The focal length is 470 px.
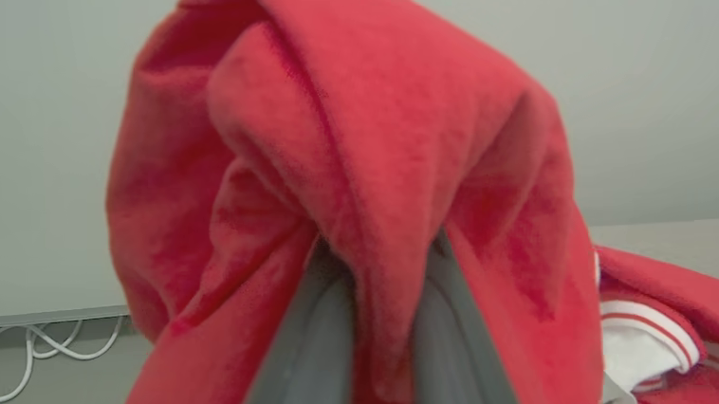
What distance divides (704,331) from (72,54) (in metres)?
0.665

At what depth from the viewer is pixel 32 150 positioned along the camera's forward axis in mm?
602

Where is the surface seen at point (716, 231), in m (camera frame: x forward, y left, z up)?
(0.469, -0.380, -0.033)

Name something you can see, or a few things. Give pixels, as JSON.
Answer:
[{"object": "white cable", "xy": [24, 358]}]

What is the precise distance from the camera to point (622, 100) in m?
0.751

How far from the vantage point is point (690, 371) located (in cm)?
24.3

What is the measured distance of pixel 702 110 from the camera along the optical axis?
2.618 ft

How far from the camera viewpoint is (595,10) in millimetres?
658

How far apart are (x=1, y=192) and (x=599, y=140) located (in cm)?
90.6

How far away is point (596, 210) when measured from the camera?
2.830ft

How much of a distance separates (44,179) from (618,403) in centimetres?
68.3

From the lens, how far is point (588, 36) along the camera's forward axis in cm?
67.9

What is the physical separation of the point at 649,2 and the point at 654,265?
58.4cm

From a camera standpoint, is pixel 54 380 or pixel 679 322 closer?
pixel 679 322

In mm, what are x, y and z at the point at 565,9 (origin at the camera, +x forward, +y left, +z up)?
(649, -306, 285)

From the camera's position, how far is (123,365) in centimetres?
75.0

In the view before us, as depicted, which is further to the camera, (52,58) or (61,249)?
(61,249)

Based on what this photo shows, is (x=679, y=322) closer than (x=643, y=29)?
Yes
